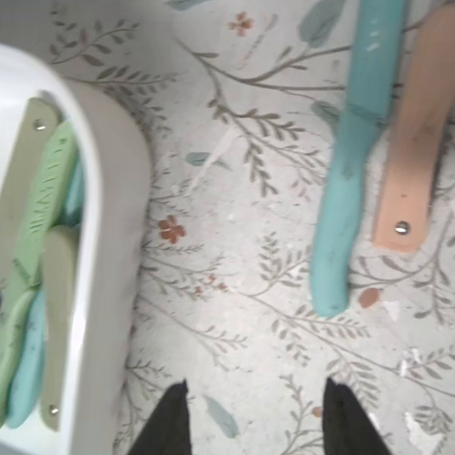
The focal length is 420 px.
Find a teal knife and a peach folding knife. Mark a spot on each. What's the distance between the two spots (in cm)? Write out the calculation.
Teal knife: at (368, 107), depth ≈ 18.5 cm
Peach folding knife: at (421, 127), depth ≈ 17.8 cm
Difference across the image ≈ 2.3 cm
Depth difference = 18.5 - 17.8 = 0.7 cm
Straight-line distance = √(difference across the image² + depth difference²) = √(2.3² + 0.7²) = 2.4 cm
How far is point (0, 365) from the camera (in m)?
0.223
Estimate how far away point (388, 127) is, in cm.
18.8
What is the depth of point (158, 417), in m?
0.082
